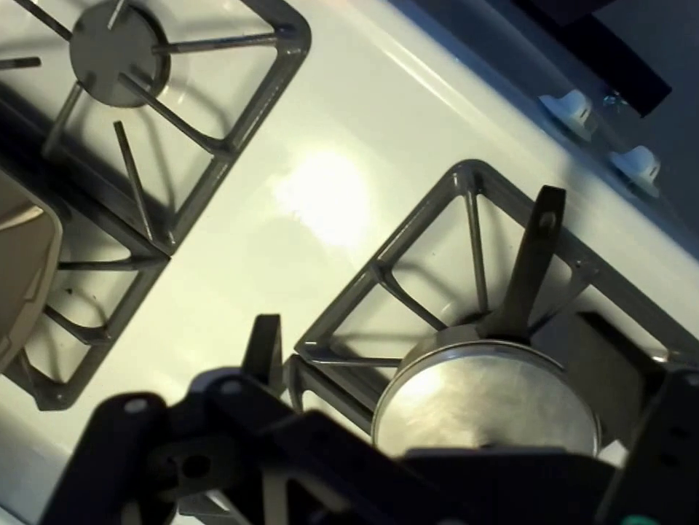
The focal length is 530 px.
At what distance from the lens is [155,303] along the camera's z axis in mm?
522

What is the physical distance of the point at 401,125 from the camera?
431 millimetres

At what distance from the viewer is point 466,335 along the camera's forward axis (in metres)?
0.40

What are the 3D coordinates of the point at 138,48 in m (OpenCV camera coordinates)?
(-0.174, -0.176, 0.434)

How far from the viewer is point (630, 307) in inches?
17.04

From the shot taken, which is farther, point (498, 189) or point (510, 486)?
point (498, 189)

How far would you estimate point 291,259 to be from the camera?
488 mm

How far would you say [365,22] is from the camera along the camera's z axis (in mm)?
400

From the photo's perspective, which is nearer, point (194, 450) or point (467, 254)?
point (194, 450)

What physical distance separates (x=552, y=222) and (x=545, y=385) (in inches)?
4.39

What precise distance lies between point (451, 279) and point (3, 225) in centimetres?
40.9

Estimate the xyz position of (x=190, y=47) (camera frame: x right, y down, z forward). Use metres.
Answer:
(-0.127, -0.171, 0.422)

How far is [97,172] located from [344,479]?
477 mm

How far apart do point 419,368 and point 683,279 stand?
0.22m

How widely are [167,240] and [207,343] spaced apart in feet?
0.37

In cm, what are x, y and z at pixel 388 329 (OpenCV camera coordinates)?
(3.6, 6.4, 50.6)

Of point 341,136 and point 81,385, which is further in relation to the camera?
point 81,385

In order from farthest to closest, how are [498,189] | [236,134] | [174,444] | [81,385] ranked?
[81,385] → [236,134] → [498,189] → [174,444]

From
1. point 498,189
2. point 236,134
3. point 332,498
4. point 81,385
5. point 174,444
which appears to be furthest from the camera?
point 81,385

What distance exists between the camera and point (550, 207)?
345 mm

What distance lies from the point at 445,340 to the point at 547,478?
0.31m

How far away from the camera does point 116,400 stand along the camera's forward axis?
0.10m

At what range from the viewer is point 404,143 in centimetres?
43.6
